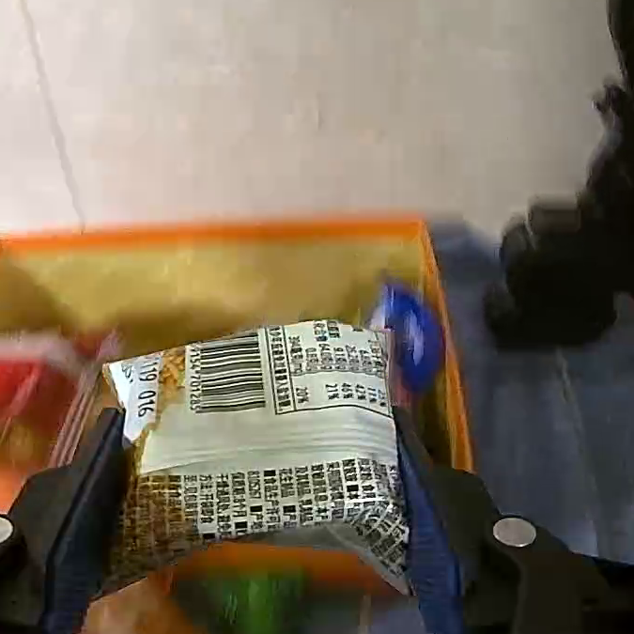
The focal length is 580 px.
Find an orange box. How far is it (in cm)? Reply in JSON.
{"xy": [166, 288], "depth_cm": 42.4}
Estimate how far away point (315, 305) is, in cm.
41.5
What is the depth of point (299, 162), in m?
0.456
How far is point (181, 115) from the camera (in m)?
0.449
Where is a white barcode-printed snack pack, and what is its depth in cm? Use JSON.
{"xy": [260, 432], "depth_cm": 10.8}
